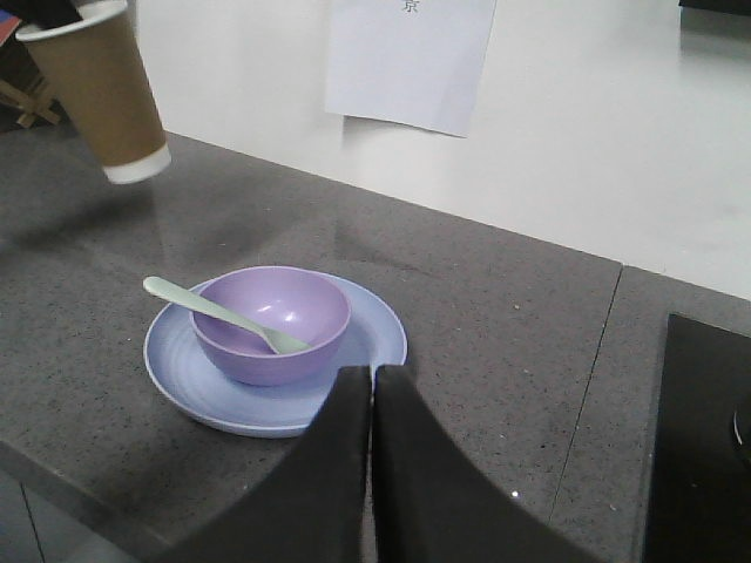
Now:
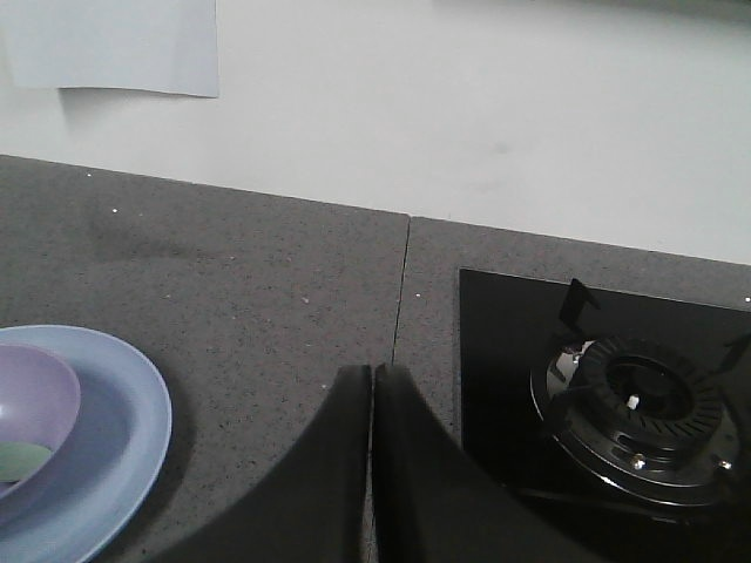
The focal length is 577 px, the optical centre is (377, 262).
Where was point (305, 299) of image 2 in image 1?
[516, 307]
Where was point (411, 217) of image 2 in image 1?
[624, 265]
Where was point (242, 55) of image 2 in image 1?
[495, 104]
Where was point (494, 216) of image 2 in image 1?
[713, 277]
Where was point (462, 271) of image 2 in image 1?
[672, 316]
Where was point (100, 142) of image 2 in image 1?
[364, 166]
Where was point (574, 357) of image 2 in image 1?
out of view
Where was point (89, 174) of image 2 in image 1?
[350, 189]
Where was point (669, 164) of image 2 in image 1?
out of view
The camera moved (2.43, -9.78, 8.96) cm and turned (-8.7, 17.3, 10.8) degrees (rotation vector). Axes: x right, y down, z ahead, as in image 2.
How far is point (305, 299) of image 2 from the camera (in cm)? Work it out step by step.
In image 1: (516, 307)
Lens distortion: small
Without the rotation = (516, 307) rotated by (8.7, -17.3, -10.8) degrees = (337, 209)
Disparity in y = 209 - 299 = -90 px
Pixels from centre = 209 - 262 = -53 px
Depth = (focal length * move down - pixels from centre * move ahead) / disparity = (577 * (-9.78) - (-53) * 8.96) / (-90) = (-5643.06 - (-474.88)) / (-90) = -5168.18 / (-90) = 57.4 cm
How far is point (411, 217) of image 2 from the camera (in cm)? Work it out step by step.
In image 1: (624, 265)
Lens distortion: small
Without the rotation = (624, 265) rotated by (8.7, -17.3, -10.8) degrees = (428, 152)
Disparity in y = 152 - 217 = -65 px
Pixels from centre = 152 - 262 = -110 px
Depth = (focal length * move down - pixels from centre * move ahead) / disparity = (577 * (-9.78) - (-110) * 8.96) / (-65) = (-5643.06 - (-985.6)) / (-65) = -4657.46 / (-65) = 71.7 cm
